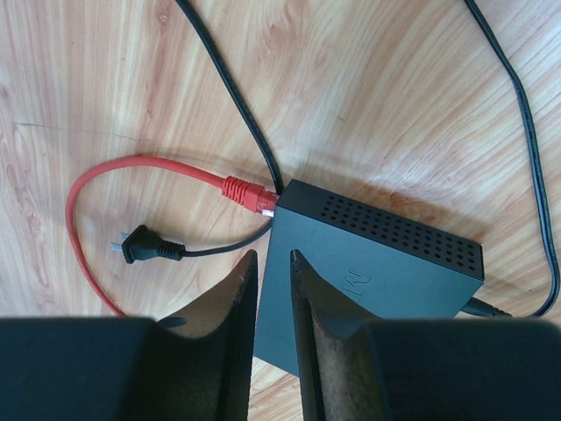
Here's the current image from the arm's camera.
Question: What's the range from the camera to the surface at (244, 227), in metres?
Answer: Somewhere near 0.222 m.

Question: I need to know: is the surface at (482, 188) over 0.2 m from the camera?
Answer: no

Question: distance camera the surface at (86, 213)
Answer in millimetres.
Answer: Roughly 289 mm from the viewpoint.

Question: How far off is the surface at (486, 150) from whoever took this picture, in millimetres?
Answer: I'd estimate 138 mm.

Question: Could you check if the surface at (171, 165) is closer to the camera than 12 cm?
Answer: no

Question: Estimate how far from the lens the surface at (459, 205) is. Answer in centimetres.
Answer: Depth: 15.6 cm.

